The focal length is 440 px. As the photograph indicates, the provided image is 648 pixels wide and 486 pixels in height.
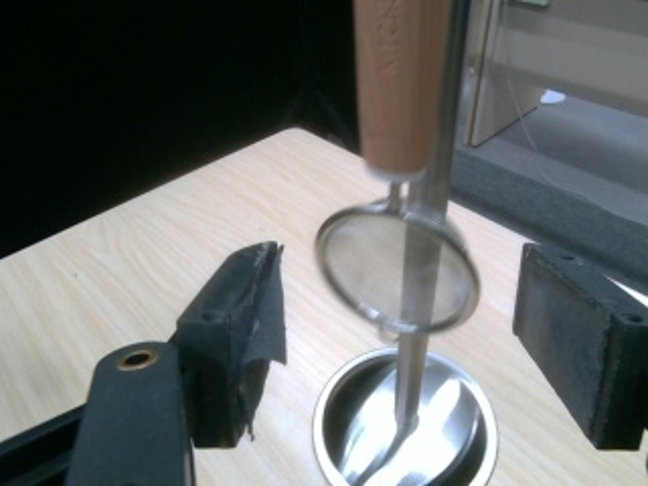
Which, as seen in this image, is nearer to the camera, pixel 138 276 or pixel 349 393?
pixel 349 393

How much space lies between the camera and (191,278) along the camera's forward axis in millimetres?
494

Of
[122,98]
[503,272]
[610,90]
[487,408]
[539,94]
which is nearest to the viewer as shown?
[487,408]

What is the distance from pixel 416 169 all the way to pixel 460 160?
6.141ft

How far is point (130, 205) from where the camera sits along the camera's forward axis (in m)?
0.604

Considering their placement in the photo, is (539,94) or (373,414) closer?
(373,414)

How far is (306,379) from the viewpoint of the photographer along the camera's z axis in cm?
39.1

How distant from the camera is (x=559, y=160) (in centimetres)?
184.9

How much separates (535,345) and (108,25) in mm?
1089

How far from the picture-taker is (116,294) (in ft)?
1.592

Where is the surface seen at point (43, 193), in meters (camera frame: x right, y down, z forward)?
(-0.592, -0.106, 0.977)

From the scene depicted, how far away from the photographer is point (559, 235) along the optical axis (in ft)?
4.946

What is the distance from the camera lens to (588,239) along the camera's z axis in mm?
1479

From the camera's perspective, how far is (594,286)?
0.249ft

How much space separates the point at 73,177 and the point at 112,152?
9.9 centimetres

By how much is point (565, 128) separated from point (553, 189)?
53.9cm

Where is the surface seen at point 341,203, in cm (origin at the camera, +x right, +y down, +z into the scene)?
(2.4, -5.2, 57.9)
